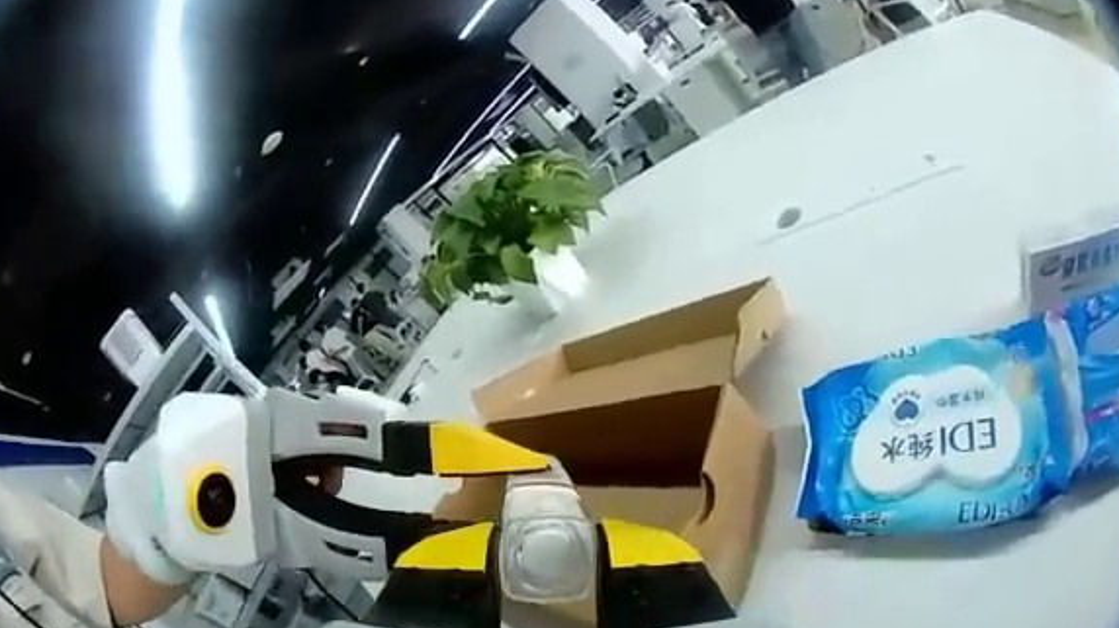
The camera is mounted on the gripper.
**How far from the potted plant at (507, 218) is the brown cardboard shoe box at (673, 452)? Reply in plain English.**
The potted plant lies at a distance from the brown cardboard shoe box of about 50.9 cm.

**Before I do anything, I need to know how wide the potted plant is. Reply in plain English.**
The physical width of the potted plant comes out to 24.9 cm.

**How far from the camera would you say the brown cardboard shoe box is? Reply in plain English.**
The brown cardboard shoe box has a depth from the camera of 30.5 cm.

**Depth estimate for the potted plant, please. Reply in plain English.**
The distance from the camera to the potted plant is 67.8 cm.

